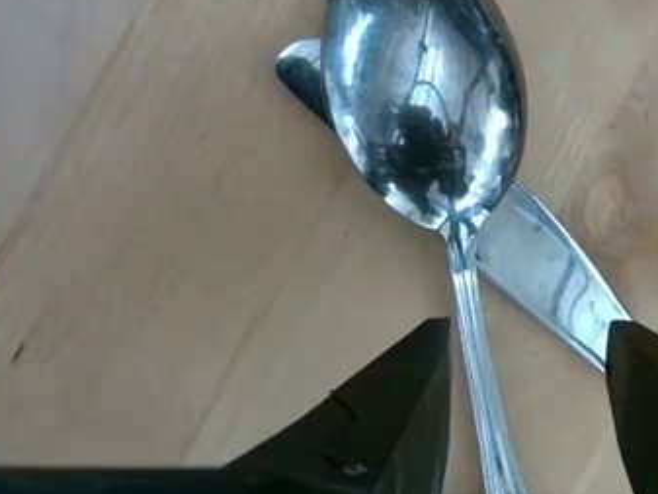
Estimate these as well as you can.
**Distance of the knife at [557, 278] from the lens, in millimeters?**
It's about 141 mm away.

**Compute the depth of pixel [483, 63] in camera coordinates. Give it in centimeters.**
Pixel [483, 63] sits about 11.1 cm away.

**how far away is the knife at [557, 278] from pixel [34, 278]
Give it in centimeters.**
Estimated: 10.6 cm.

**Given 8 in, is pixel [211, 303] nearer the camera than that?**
Yes.

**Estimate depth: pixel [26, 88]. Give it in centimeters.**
The camera is 11.9 cm from pixel [26, 88].

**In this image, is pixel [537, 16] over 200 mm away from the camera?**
No.

